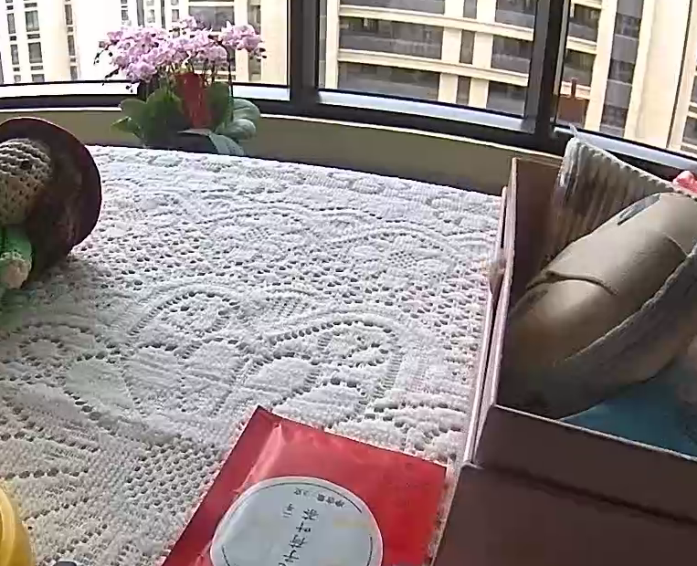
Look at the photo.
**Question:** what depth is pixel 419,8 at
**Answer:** about 1.81 m

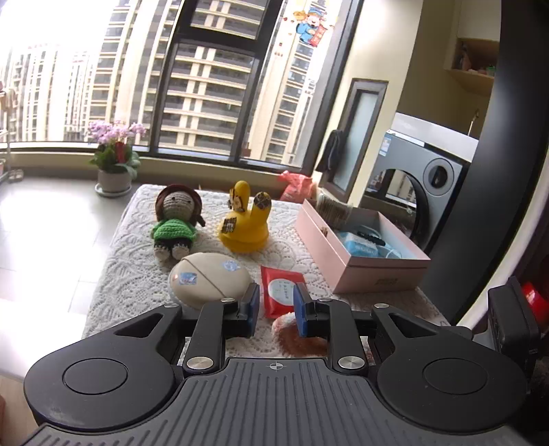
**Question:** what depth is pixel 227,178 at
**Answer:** about 2.03 m

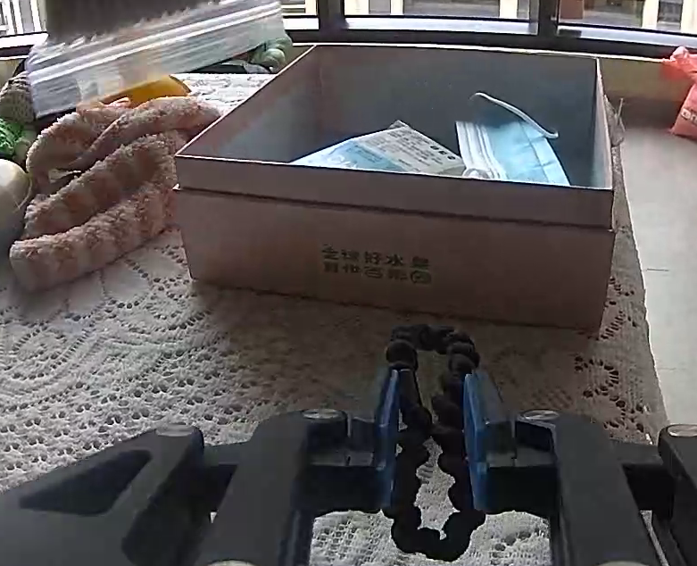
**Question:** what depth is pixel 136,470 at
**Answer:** about 0.09 m

